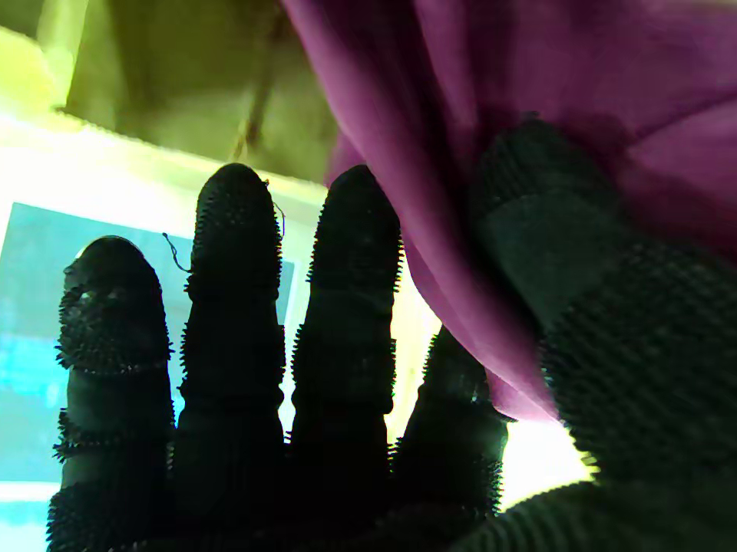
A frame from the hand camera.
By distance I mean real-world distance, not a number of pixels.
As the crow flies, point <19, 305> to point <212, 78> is 244 mm.
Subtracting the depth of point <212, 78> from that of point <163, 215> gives 162 mm.
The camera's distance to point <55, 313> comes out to 273 mm.
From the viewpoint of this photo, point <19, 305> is 263 mm away.
